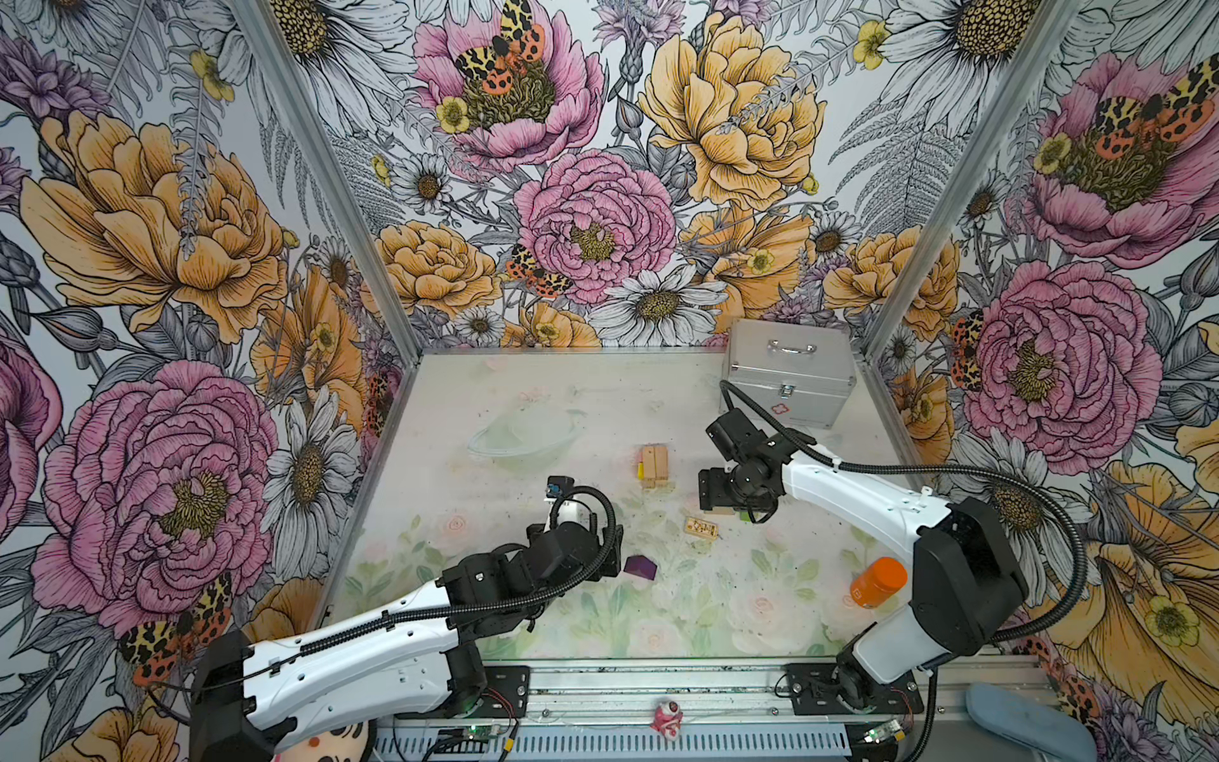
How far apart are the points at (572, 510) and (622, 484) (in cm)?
32.6
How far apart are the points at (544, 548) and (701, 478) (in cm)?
35.7
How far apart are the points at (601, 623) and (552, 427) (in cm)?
42.9
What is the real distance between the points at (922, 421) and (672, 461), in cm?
57.8
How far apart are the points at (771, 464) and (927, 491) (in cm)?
17.6
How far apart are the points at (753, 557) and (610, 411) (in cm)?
43.9
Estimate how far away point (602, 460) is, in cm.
103.7
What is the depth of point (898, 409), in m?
1.179
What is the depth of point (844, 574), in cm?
88.0
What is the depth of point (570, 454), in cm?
105.2
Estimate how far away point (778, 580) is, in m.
0.875
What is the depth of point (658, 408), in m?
1.131
